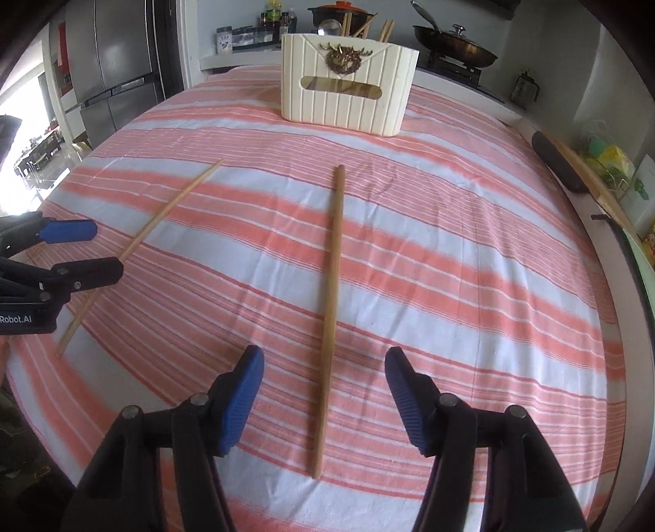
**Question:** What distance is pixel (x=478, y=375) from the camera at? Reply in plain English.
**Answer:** Looking through the camera, pixel (x=478, y=375) is about 13 cm away.

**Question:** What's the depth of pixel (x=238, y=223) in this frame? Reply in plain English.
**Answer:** From the lens, pixel (x=238, y=223) is about 17 cm away.

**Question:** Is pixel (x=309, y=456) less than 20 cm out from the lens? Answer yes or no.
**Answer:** Yes.

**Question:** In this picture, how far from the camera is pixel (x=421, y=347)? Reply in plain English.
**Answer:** Relative to the camera, pixel (x=421, y=347) sits at a depth of 14 cm.

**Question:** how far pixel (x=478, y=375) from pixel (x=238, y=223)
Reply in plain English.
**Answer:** The Euclidean distance from pixel (x=478, y=375) to pixel (x=238, y=223) measures 19 cm.

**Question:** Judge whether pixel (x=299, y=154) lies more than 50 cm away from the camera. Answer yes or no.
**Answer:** No.

